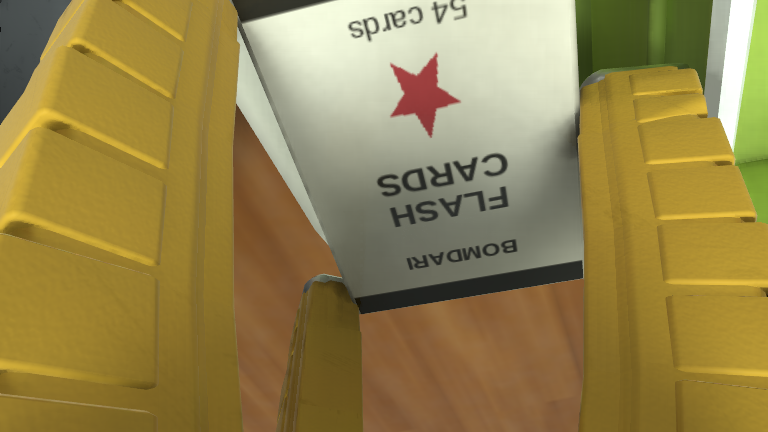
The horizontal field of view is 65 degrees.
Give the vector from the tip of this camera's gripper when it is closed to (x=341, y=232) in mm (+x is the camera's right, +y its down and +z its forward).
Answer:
(-9, 18, 4)

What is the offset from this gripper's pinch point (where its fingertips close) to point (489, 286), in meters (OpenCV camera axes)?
(0.027, 0.032, 0.015)

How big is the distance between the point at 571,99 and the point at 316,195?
0.186ft

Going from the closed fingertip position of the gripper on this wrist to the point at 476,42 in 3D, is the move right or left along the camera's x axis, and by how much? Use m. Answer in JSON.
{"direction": "right", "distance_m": 0.018}

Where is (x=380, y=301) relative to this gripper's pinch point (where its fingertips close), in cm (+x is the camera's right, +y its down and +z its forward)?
(0.0, 3.7, 1.9)

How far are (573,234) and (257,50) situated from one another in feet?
0.265

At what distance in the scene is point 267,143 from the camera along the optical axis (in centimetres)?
23.7

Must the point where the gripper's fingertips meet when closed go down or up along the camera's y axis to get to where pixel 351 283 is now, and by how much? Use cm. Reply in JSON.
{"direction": "down", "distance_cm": 3.1}

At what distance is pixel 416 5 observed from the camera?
0.105 m

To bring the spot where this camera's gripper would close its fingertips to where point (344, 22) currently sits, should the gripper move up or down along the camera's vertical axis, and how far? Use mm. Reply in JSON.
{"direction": "up", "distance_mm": 20}

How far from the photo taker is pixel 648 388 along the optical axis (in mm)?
68

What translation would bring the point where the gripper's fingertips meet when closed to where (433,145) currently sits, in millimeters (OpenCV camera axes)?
(11, 0, -11)

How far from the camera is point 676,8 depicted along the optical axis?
0.129 m

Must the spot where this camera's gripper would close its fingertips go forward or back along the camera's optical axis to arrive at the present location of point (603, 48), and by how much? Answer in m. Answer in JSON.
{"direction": "forward", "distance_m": 0.046}

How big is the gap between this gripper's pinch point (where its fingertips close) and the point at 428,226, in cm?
2.0

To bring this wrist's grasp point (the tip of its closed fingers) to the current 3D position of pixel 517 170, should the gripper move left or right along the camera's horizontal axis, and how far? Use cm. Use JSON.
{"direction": "right", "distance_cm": 2.9}

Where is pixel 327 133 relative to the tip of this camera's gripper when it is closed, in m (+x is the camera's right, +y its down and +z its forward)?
(-0.011, -0.002, -0.013)

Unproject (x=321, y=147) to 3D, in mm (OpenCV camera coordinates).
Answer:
(-13, -14, 124)

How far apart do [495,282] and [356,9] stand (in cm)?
7.6

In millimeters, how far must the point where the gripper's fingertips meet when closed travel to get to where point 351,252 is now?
26
